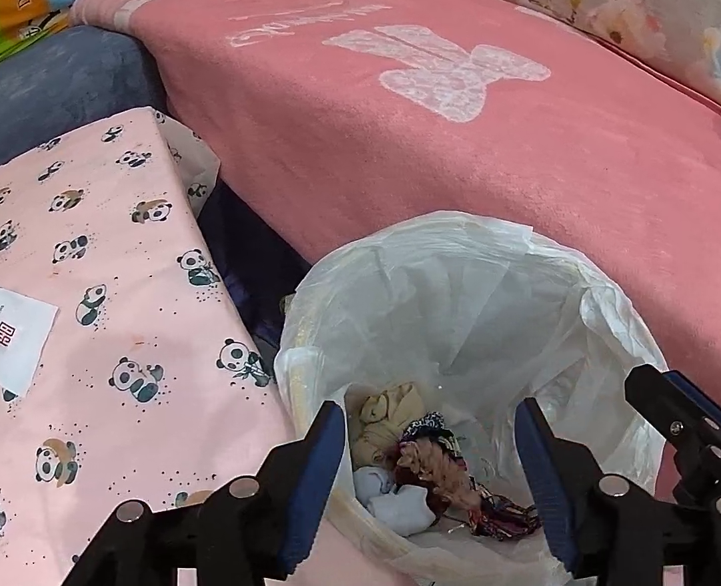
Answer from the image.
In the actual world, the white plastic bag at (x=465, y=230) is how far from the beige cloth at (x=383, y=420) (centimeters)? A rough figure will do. Around 22 cm
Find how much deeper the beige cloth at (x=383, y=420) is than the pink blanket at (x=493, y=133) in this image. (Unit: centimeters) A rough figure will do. Around 7 cm
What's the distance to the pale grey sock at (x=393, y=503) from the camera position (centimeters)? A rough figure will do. Around 32 cm
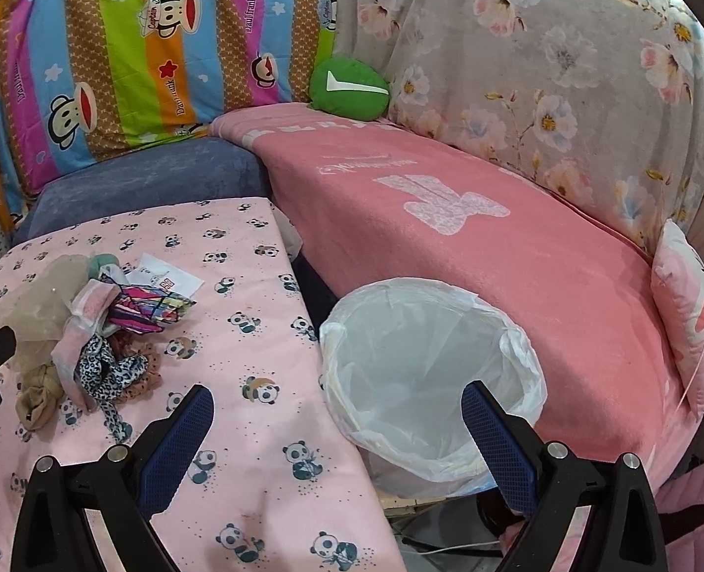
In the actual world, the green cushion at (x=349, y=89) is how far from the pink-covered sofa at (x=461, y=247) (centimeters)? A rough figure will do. Around 103 cm
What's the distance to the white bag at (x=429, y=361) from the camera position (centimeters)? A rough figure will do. Around 46 cm
